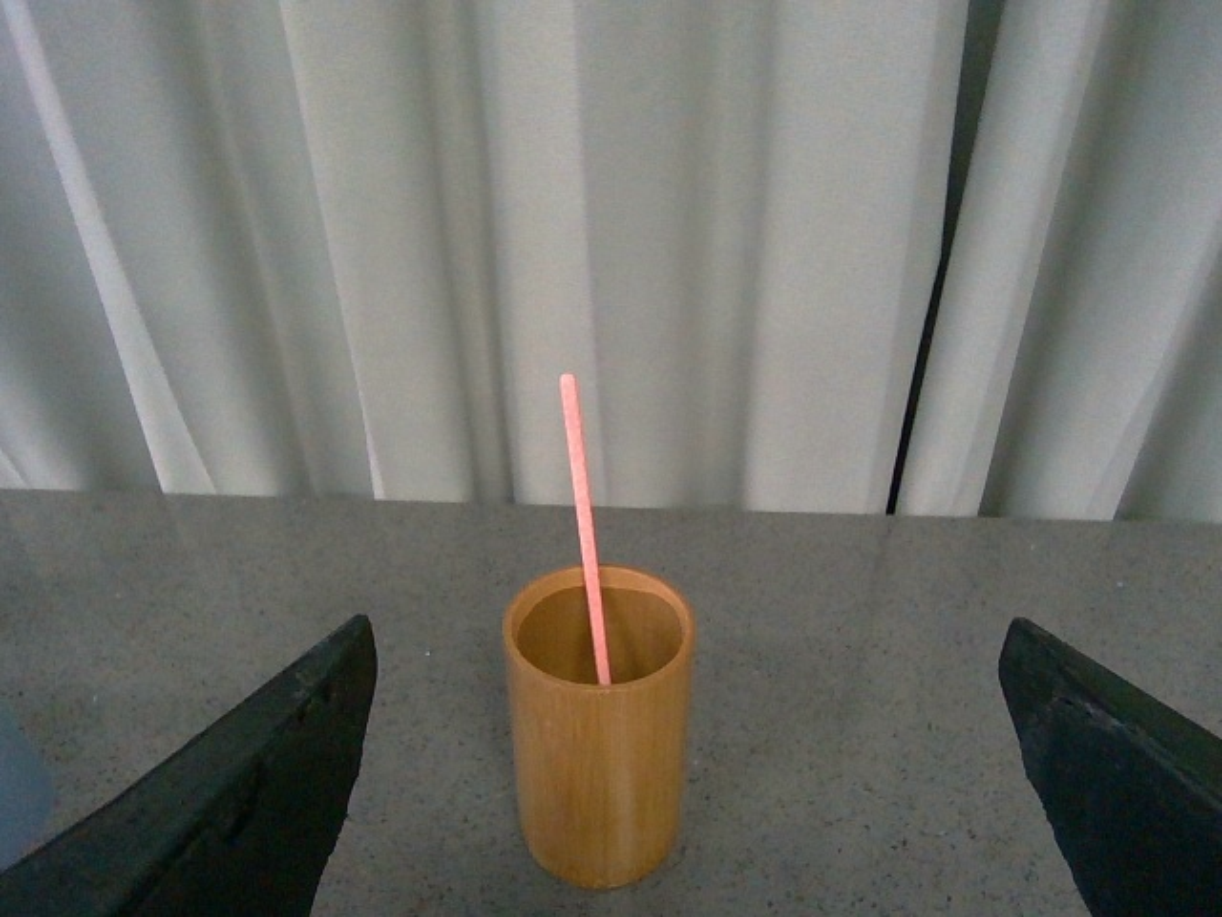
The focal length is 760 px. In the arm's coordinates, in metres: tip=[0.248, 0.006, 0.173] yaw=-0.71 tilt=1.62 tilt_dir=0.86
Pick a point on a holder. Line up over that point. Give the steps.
Holder: pixel (596, 747)
Going straight down, the gripper lands: below the image
Gap right in the image ≈ -0.019 m
Gap up in the image ≈ 0.140 m
Image right, in the arm's axes = (cos(yaw), sin(yaw)) = (cos(-0.71), sin(-0.71)) = (0.758, -0.652)
Image up, in the arm's axes = (-sin(yaw), cos(yaw)) = (0.652, 0.758)
Move = gap right × image right + gap up × image up = -0.019 × (0.758, -0.652) + 0.140 × (0.652, 0.758) = (0.077, 0.119) m
Goal = tip + move = (0.248, 0.006) + (0.077, 0.119) = (0.325, 0.125) m
Length of the move = √(0.077² + 0.119²) = 0.142 m
Lined up before moving (within 0.02 m)? 0.142 ≥ 0.02, so no
